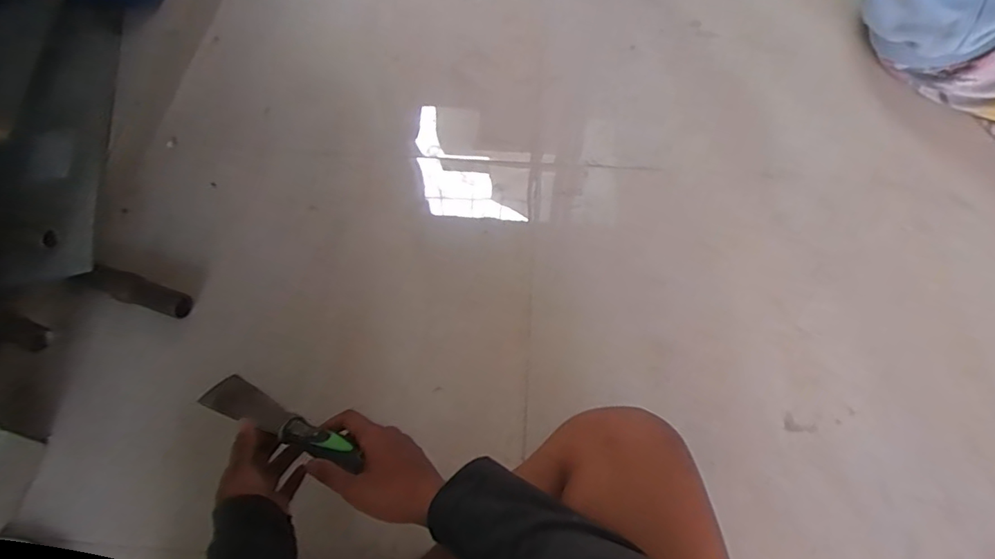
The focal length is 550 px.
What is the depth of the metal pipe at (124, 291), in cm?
76.1
